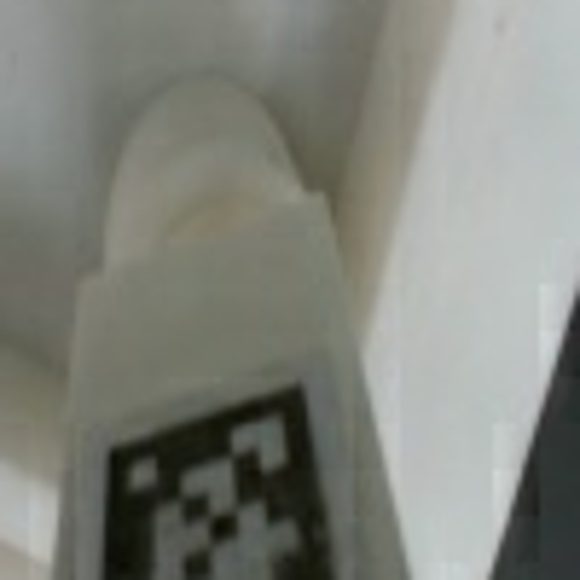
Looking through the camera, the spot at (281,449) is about 87 millimetres away.
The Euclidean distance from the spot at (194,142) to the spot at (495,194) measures 41 millimetres.
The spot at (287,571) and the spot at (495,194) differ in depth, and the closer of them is the spot at (287,571).
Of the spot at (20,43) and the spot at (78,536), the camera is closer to the spot at (78,536).
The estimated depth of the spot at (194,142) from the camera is 124 millimetres.
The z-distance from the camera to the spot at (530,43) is 127 millimetres.
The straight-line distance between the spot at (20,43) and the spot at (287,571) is 81 millimetres.
